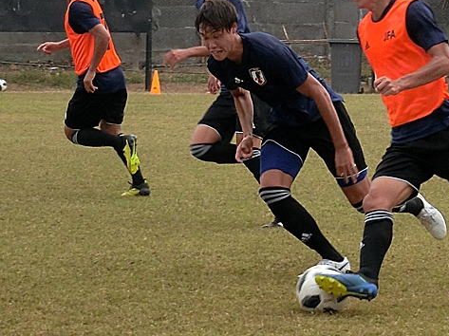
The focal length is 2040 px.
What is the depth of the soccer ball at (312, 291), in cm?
923.0
